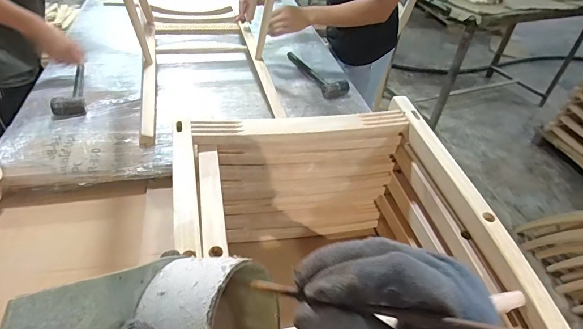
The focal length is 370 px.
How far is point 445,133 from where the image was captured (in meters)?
2.563

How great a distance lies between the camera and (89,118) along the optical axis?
102.3cm

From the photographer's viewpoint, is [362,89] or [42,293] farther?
[362,89]

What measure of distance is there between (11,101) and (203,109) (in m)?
0.640

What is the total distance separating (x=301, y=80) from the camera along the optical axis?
1306 millimetres

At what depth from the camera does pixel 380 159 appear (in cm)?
79.3

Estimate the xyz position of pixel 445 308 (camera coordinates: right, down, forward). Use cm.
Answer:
(6.3, 5.9, 15.2)

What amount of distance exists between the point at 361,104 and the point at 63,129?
0.870 meters

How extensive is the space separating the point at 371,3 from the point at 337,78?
0.856 ft

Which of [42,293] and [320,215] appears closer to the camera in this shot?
[42,293]

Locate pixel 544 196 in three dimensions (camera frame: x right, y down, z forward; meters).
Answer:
(1.525, 0.193, 2.230)

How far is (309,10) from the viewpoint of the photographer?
1210 mm

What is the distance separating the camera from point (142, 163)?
3.050 feet

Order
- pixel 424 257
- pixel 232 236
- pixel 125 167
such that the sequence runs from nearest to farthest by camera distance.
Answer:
1. pixel 424 257
2. pixel 232 236
3. pixel 125 167

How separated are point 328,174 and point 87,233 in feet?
1.815

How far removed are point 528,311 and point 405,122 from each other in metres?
0.358

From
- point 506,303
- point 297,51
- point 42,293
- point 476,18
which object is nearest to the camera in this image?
point 42,293

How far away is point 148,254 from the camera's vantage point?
794mm

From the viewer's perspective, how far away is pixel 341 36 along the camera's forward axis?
4.928 feet

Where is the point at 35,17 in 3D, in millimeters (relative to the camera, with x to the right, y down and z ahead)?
(-717, -412, 1038)

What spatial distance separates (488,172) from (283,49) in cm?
165.4

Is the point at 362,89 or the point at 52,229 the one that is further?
the point at 362,89

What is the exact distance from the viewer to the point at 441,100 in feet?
7.943
